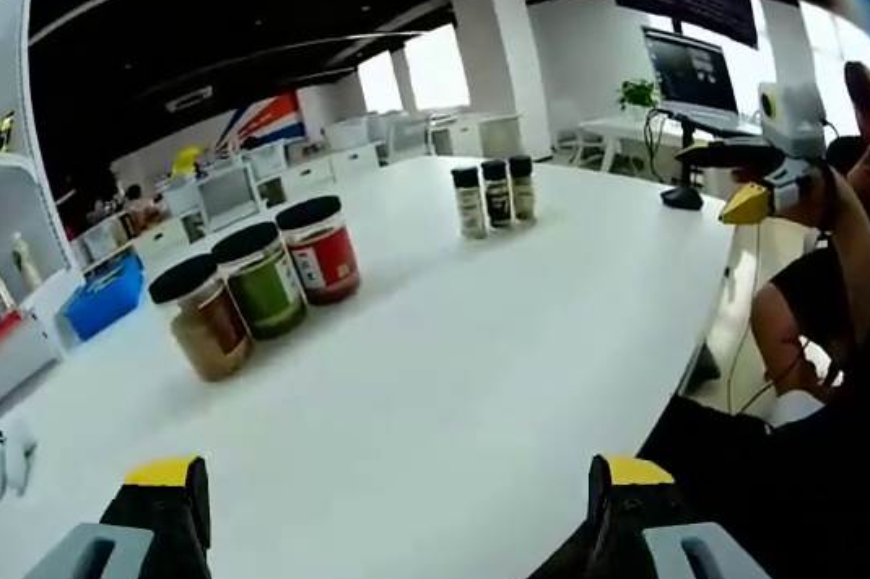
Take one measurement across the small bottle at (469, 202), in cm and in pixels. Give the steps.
Real span ≈ 11.0 cm
Endpoints: (464, 166), (475, 239)
Span in pixels = √((475 − 464)² + (239 − 166)²) = 74 px
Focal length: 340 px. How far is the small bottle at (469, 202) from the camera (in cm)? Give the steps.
Distance = focal length × real span / span in pixels = 340 × 11.0 / 74 = 50.5 cm
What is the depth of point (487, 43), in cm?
333.9
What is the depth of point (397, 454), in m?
0.230
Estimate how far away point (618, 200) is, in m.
0.550
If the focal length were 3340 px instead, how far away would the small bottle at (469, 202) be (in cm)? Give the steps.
Distance = focal length × real span / span in pixels = 3340 × 11.0 / 74 = 496.5 cm
